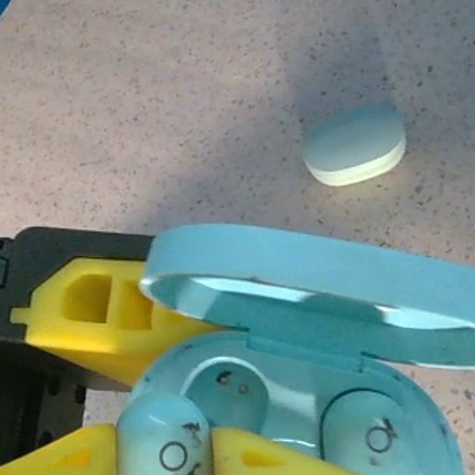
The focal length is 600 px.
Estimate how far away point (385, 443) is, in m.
0.10
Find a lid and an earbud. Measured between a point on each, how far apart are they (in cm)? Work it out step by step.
Lid: pixel (429, 331), depth ≈ 10.7 cm
Earbud: pixel (365, 431), depth ≈ 10.0 cm
Offset across the image ≈ 2.1 cm
Depth offset = 10.7 - 10.0 = 0.7 cm
Total distance = √(offset across the image² + depth offset²) = √(2.1² + 0.7²) = 2.2 cm
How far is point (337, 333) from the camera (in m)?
0.11
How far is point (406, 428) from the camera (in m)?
0.10
